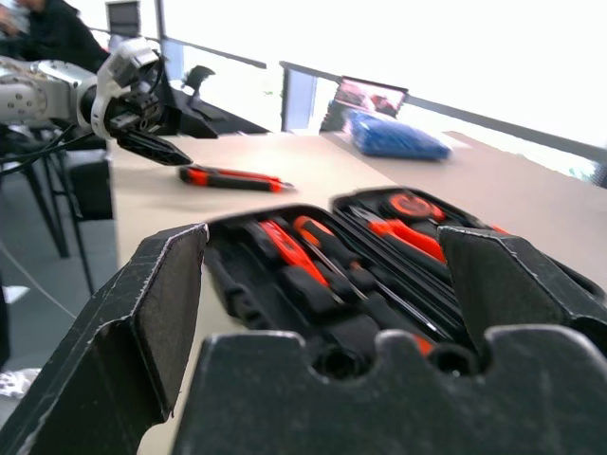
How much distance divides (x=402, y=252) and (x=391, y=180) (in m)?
0.27

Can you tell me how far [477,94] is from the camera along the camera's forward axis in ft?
3.14

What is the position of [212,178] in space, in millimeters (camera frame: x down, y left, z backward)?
(-60, 109, -477)

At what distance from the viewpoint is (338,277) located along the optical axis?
0.998 feet

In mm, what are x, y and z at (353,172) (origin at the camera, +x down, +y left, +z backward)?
(-87, -88, -607)

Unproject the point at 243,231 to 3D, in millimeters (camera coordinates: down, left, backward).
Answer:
(6, 54, -363)

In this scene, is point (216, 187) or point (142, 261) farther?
point (216, 187)

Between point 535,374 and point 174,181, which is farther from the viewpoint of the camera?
point 174,181

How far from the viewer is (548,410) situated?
4.1 cm

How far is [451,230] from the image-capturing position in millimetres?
94

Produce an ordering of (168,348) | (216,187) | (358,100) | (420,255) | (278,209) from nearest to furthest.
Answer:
1. (168,348)
2. (420,255)
3. (278,209)
4. (216,187)
5. (358,100)

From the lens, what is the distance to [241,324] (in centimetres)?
27.8

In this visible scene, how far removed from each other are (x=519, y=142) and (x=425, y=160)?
0.35m

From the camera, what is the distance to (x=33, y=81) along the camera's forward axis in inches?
15.53

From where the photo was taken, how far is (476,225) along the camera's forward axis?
39.9cm

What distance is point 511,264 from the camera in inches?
2.75

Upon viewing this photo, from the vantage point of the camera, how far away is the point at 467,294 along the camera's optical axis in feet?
0.29

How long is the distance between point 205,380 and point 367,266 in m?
0.29

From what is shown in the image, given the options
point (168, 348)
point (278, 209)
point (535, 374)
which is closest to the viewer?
point (535, 374)

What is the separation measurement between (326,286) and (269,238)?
0.264ft

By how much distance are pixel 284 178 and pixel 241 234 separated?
0.21 metres

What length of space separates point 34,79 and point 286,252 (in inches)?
13.06

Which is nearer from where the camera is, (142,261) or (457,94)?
(142,261)
